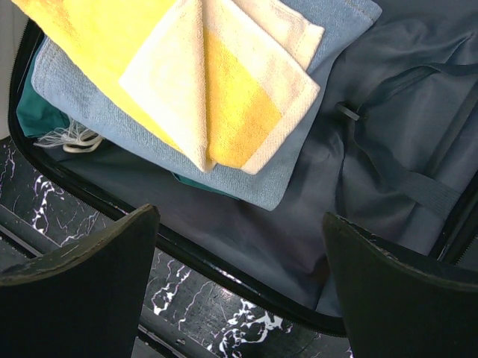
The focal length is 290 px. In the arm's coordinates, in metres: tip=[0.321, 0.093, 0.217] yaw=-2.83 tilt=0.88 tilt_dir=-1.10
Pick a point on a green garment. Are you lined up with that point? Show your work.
Green garment: pixel (39, 118)
Where the gripper would land if lowered vertically: (267, 201)
Offset right in the picture ≈ -0.221 m
Offset up in the picture ≈ 0.084 m
Picture right, in the arm's axes = (cos(yaw), sin(yaw)) = (cos(-2.83), sin(-2.83)) = (-0.952, -0.307)
Picture up, in the arm's axes = (-sin(yaw), cos(yaw)) = (0.307, -0.952)
Move = offset right × picture right + offset up × picture up = -0.221 × (-0.952, -0.307) + 0.084 × (0.307, -0.952) = (0.236, -0.012) m
New position = tip + move = (0.321, 0.093) + (0.236, -0.012) = (0.557, 0.081) m
Distance to move = √(0.236² + (-0.012)²) = 0.236 m
Lined up (within 0.02 m)? 0.236 ≥ 0.02, so no
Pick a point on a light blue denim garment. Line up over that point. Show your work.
Light blue denim garment: pixel (58, 81)
Where the gripper would land if lowered vertically: (267, 201)
Offset right in the picture ≈ -0.170 m
Offset up in the picture ≈ 0.106 m
Picture right, in the arm's axes = (cos(yaw), sin(yaw)) = (cos(-2.83), sin(-2.83)) = (-0.952, -0.307)
Picture up, in the arm's axes = (-sin(yaw), cos(yaw)) = (0.307, -0.952)
Move = offset right × picture right + offset up × picture up = -0.170 × (-0.952, -0.307) + 0.106 × (0.307, -0.952) = (0.194, -0.049) m
New position = tip + move = (0.321, 0.093) + (0.194, -0.049) = (0.515, 0.044) m
Distance to move = √(0.194² + (-0.049)²) = 0.200 m
Lined up already (within 0.02 m)? 0.200 ≥ 0.02, so no
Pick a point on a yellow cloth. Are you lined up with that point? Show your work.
Yellow cloth: pixel (208, 72)
Where the gripper would land if lowered vertically: (267, 201)
Offset right in the picture ≈ -0.040 m
Offset up in the picture ≈ 0.106 m
Picture right, in the arm's axes = (cos(yaw), sin(yaw)) = (cos(-2.83), sin(-2.83)) = (-0.952, -0.307)
Picture up, in the arm's axes = (-sin(yaw), cos(yaw)) = (0.307, -0.952)
Move = offset right × picture right + offset up × picture up = -0.040 × (-0.952, -0.307) + 0.106 × (0.307, -0.952) = (0.071, -0.089) m
New position = tip + move = (0.321, 0.093) + (0.071, -0.089) = (0.392, 0.004) m
Distance to move = √(0.071² + (-0.089)²) = 0.114 m
Lined up (within 0.02 m)? 0.114 ≥ 0.02, so no
